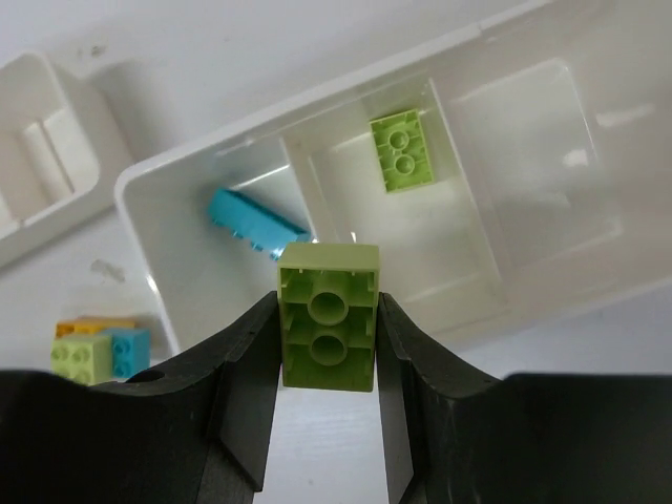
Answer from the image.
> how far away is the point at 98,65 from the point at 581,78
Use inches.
13.6 inches
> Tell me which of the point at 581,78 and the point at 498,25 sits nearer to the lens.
The point at 498,25
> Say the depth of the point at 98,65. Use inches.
12.2 inches
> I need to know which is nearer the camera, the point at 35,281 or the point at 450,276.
The point at 450,276
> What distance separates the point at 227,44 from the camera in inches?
11.7 inches
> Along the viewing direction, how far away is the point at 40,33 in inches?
12.4 inches
